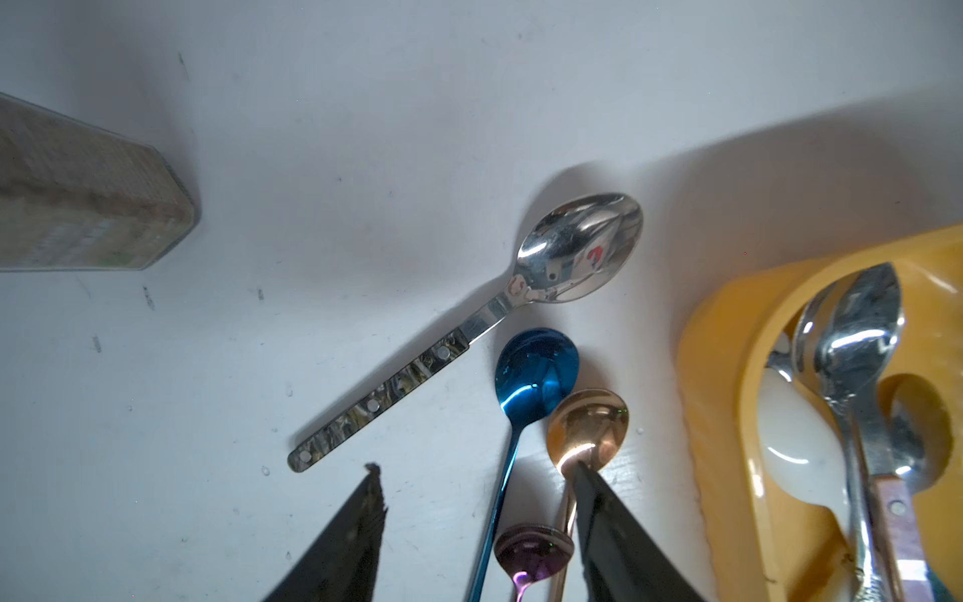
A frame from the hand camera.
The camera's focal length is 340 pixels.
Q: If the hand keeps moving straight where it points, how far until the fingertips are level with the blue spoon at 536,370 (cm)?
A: 6.2 centimetres
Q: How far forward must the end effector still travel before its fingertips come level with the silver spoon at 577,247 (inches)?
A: 3.3 inches
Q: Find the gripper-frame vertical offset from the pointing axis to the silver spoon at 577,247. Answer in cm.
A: up: 3.7 centimetres
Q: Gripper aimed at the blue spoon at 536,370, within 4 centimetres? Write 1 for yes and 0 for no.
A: 1
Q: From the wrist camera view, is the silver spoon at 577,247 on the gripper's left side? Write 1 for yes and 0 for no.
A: 0
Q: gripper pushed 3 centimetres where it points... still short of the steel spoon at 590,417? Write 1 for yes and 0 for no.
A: 1
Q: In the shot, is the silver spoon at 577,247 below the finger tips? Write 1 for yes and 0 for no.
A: 0
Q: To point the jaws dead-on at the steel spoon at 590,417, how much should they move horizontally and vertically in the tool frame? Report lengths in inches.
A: right: 2.0 inches, down: 1.2 inches
